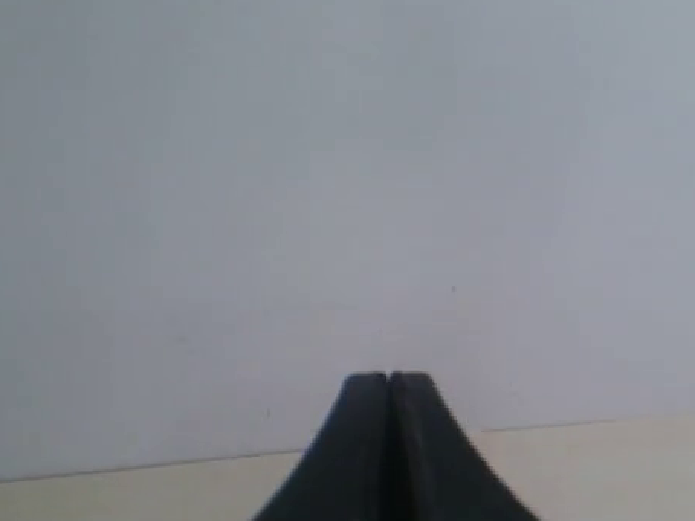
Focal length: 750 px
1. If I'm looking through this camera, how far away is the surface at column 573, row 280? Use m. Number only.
0.696
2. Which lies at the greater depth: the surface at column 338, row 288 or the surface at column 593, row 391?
surface at column 593, row 391
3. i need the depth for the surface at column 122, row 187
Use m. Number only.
0.536
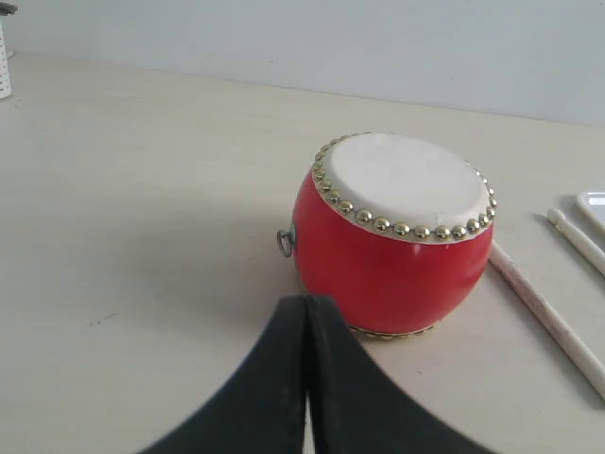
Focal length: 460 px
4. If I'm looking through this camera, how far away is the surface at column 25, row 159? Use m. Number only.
0.451
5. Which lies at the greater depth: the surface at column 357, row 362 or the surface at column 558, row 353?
surface at column 558, row 353
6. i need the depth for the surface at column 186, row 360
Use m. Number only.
0.300
